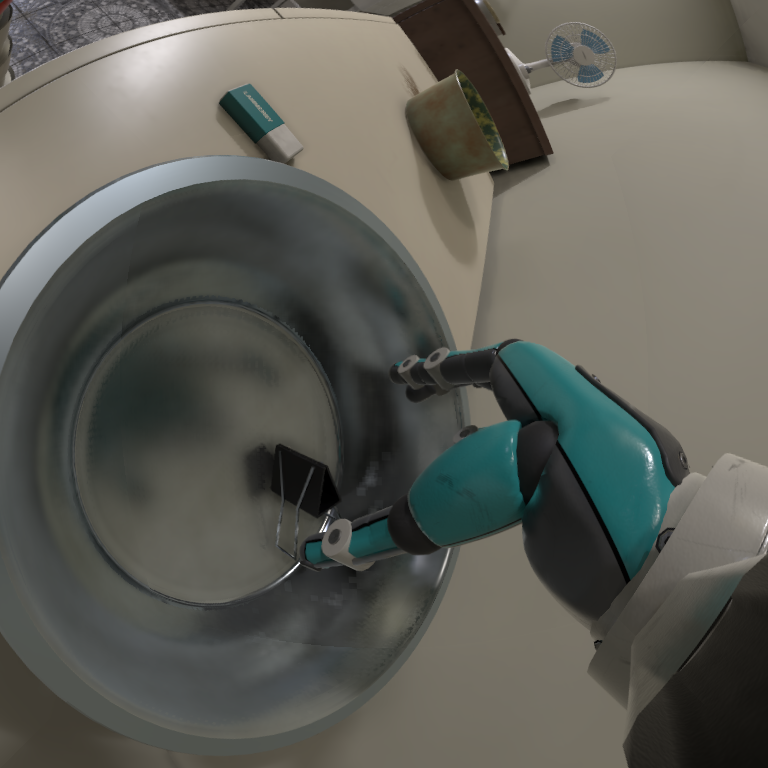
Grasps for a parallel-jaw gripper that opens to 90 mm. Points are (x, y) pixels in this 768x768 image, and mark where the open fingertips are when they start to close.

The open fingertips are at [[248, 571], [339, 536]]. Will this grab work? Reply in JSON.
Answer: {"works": false, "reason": "blocked"}

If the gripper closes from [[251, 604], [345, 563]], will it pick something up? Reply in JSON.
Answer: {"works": false, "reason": "misses"}

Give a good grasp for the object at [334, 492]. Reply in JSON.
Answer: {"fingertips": [[237, 499], [335, 476]]}

